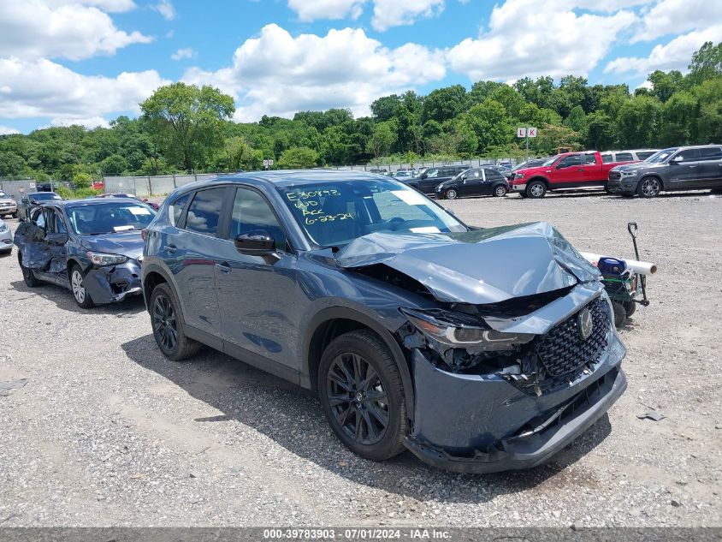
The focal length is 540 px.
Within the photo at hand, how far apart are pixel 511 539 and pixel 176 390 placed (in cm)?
328

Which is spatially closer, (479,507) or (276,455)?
(479,507)

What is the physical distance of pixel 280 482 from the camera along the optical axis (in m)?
3.31

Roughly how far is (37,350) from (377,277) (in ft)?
16.5

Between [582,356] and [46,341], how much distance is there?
6.30 metres

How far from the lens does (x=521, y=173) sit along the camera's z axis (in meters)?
24.3

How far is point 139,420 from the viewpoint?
4.29m

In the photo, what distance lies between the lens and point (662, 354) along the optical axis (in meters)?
4.98

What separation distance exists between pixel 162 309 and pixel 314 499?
3223 millimetres

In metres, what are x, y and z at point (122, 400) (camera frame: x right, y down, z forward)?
(-2.08, 1.13, 4.72)

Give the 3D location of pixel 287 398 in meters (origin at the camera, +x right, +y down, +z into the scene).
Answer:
(-0.63, 1.08, 4.57)

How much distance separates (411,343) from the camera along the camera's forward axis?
2939mm

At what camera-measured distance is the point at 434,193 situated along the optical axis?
2990cm

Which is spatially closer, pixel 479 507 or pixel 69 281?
pixel 479 507

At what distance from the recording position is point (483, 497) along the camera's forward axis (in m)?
3.03

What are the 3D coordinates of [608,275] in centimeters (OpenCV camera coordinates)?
(238, 4, 519)

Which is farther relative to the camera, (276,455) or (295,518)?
(276,455)

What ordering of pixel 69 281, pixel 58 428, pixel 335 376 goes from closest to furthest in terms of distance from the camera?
pixel 335 376
pixel 58 428
pixel 69 281

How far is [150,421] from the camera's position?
4.27m

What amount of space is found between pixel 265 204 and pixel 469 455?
8.01 ft

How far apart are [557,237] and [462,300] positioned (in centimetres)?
136

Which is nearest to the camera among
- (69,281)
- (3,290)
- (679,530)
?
(679,530)

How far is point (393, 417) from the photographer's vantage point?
312cm
